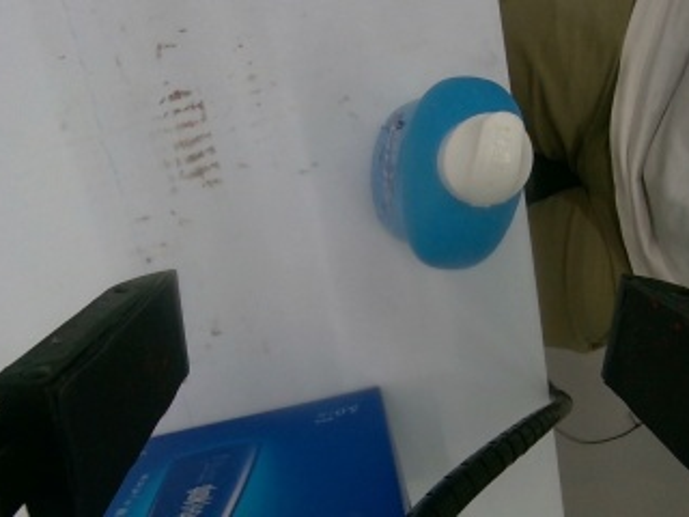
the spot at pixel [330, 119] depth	34.8 centimetres.
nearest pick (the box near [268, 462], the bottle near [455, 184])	The bottle.
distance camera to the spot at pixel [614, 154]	44.9 centimetres.
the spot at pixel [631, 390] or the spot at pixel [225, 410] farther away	The spot at pixel [225, 410].
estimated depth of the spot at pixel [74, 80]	33.7 centimetres.
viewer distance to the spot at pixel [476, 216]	18.5 centimetres.
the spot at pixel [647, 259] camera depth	44.5 centimetres.
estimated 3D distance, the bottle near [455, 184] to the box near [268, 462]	24.2 centimetres.
